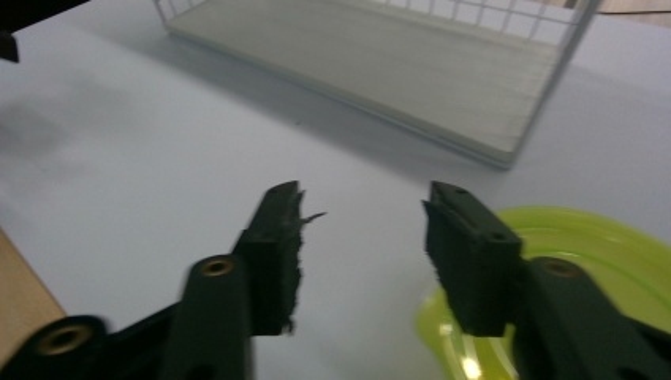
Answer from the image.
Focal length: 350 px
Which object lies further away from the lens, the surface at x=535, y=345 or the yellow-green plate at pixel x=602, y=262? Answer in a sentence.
The yellow-green plate at pixel x=602, y=262, it's more distant.
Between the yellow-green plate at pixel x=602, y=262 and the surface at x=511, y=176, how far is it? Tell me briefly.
Around 0.073 meters, point to point.
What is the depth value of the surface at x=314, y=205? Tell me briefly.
Around 0.236 meters.
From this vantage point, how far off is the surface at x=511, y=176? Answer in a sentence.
It's 0.237 meters away.
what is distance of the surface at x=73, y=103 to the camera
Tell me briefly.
Close to 0.328 meters.
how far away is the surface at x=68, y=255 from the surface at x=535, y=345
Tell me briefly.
Around 0.268 meters, point to point.
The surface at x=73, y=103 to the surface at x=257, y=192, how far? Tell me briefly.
Around 0.229 meters, point to point.
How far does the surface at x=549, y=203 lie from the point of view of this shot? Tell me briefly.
Looks like 0.222 meters.
